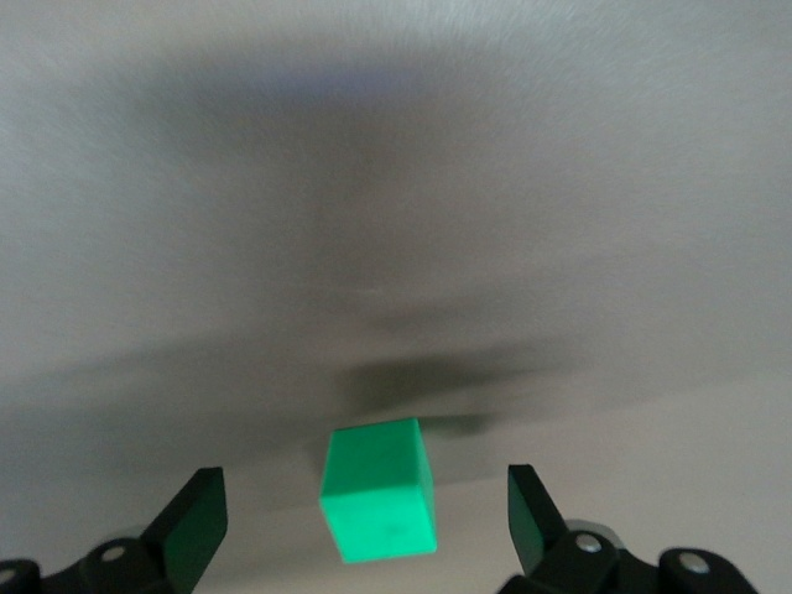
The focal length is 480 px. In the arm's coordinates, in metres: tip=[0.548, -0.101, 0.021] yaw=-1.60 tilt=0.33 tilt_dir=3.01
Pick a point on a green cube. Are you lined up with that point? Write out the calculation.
Green cube: pixel (378, 488)
Where the gripper would land: (367, 472)
Gap right in the picture ≈ 0.004 m
Gap up in the picture ≈ -0.001 m
Picture right, in the arm's axes = (cos(yaw), sin(yaw)) = (cos(-1.60), sin(-1.60)) = (-0.029, -1.000)
Picture up, in the arm's axes = (-sin(yaw), cos(yaw)) = (1.000, -0.029)
Move = gap right × picture right + gap up × picture up = 0.004 × (-0.029, -1.000) + (-0.001) × (1.000, -0.029) = (-0.001, -0.004) m
New position = tip + move = (0.548, -0.101) + (-0.001, -0.004) = (0.547, -0.105) m
Length of the move = √((-0.001)² + (-0.004)²) = 0.004 m
Lined up (within 0.02 m)? 0.004 < 0.02, so yes
